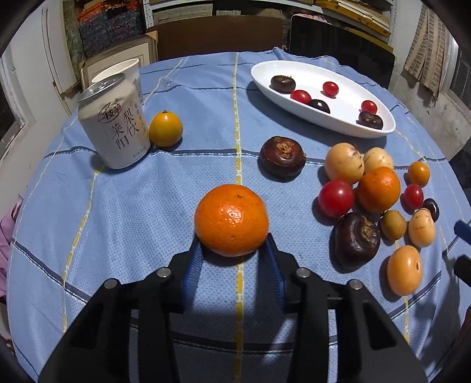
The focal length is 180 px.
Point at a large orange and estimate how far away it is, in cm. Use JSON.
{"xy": [232, 219], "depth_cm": 9.6}
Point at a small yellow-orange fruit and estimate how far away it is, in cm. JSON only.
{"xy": [165, 129], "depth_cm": 16.6}
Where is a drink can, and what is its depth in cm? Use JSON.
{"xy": [115, 127], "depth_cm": 12.8}
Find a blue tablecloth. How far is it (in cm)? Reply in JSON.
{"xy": [147, 221], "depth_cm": 13.6}
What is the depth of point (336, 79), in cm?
28.5
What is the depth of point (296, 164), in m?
0.147
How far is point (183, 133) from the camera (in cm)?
19.8
